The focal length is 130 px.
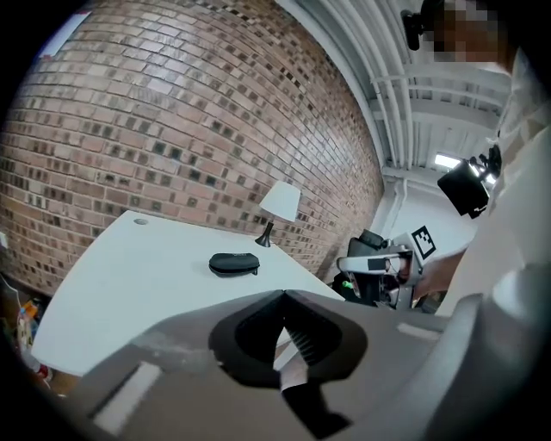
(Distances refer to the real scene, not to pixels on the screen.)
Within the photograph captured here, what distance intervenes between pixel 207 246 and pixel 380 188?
9.970ft

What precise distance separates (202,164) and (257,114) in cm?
38.3

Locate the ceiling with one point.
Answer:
[405,95]

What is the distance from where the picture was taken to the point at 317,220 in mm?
1181

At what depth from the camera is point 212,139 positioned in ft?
1.603

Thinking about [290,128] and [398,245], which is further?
[290,128]

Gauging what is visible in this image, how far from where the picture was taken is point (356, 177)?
1.405 m

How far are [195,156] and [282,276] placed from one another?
635 mm

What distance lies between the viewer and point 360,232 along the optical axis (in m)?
2.189

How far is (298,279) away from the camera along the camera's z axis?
20.35 inches

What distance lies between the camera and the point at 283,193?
64.0 centimetres

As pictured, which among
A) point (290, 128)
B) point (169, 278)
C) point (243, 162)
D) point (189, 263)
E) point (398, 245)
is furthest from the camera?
point (290, 128)

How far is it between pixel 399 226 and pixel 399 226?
24 millimetres

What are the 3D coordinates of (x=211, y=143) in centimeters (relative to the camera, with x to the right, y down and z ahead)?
(-30.9, -36.6, 49.4)

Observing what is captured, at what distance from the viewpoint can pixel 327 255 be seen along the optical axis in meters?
1.596

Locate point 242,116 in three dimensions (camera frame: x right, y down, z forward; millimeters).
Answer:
(-182, -529, 519)

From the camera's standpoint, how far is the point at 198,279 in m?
0.291

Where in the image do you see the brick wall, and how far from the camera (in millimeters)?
(173,128), 375 millimeters

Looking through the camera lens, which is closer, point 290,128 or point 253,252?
point 253,252
